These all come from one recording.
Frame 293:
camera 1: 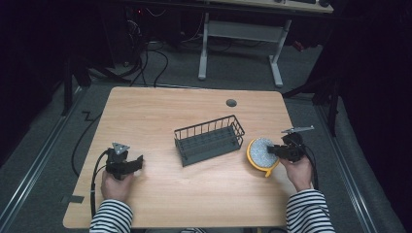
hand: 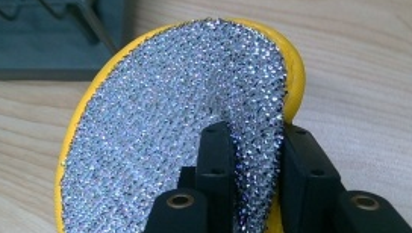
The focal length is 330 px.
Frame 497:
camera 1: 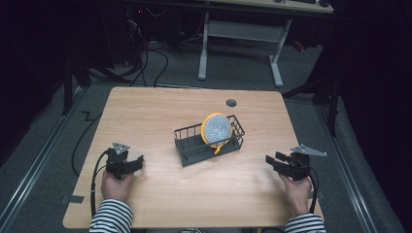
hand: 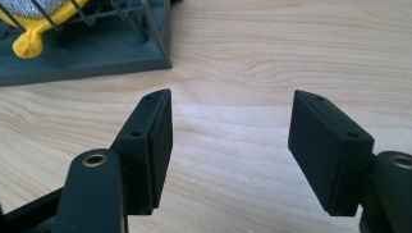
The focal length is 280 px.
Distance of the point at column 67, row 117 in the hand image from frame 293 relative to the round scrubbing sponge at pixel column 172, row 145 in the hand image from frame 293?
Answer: about 0.110 m
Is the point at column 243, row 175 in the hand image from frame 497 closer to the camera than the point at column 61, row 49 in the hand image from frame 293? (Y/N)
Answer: Y
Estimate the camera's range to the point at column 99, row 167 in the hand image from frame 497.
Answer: about 0.068 m
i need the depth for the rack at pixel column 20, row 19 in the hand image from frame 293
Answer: about 0.205 m
